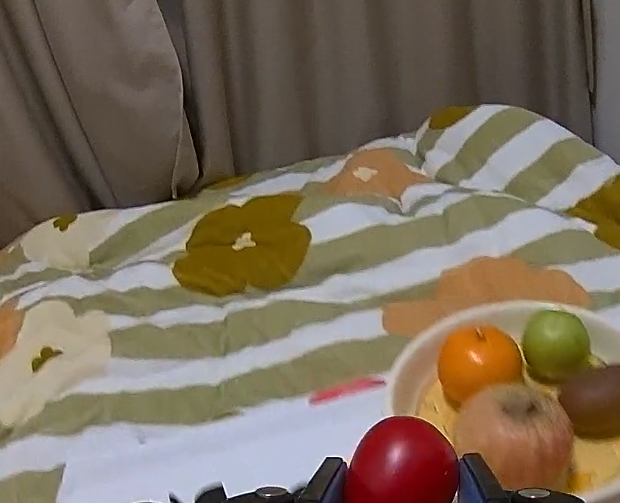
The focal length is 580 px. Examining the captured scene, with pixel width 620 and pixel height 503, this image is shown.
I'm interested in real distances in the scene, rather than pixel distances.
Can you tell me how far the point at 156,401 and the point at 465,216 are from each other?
1.847 ft

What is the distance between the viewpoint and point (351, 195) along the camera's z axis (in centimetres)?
113.5

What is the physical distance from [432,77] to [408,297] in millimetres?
777

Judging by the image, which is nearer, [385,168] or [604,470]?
[604,470]

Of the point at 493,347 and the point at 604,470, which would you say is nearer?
the point at 604,470

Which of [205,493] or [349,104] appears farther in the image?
[349,104]

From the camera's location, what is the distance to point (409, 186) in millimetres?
1159

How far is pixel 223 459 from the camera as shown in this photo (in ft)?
1.352

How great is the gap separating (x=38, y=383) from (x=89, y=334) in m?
0.120

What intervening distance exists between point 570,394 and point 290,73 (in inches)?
45.31

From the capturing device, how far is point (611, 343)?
392 millimetres

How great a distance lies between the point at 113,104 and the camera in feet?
3.899

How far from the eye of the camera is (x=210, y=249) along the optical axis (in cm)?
106.4

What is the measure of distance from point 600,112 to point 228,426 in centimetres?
137.3

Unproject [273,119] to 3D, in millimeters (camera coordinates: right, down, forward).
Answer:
(-93, -320, 1386)

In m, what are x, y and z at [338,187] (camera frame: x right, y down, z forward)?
(0.056, -0.131, 1.178)

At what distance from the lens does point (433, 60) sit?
54.44 inches

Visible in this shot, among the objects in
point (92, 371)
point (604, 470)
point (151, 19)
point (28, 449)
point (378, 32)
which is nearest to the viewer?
point (604, 470)

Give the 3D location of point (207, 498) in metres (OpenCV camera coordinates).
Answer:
(-0.077, 0.171, 0.379)

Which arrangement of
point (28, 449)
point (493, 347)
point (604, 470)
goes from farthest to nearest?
1. point (28, 449)
2. point (493, 347)
3. point (604, 470)

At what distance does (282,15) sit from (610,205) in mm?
829

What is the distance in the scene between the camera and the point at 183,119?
1.213 metres

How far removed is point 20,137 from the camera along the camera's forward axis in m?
1.247
